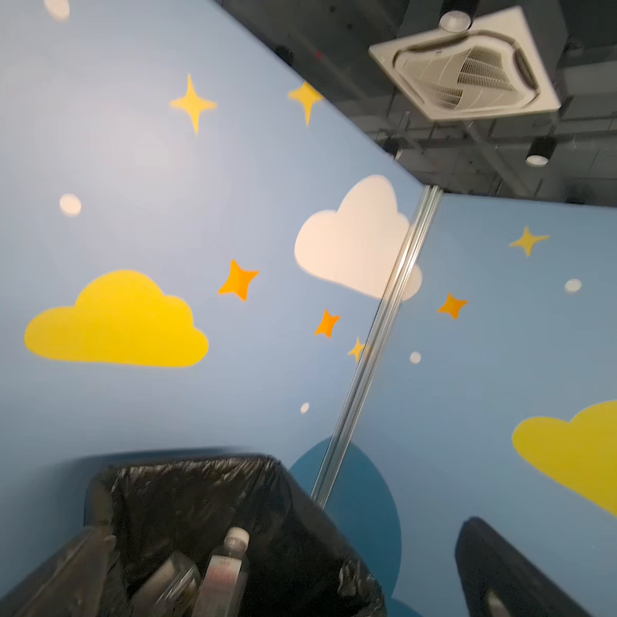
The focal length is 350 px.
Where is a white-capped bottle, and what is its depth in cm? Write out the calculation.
Location: (220, 597)
Opposite edges: (206, 570), (245, 583)
Size in the image = √((245 - 206)² + (583 - 570)²) = 41 px
Real size ≈ 5.4 cm
Distance = focal length × real size / size in the image = 350 × 5.4 / 41 = 46.1 cm
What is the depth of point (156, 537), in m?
0.485
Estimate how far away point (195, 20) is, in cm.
38.2
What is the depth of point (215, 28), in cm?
39.6
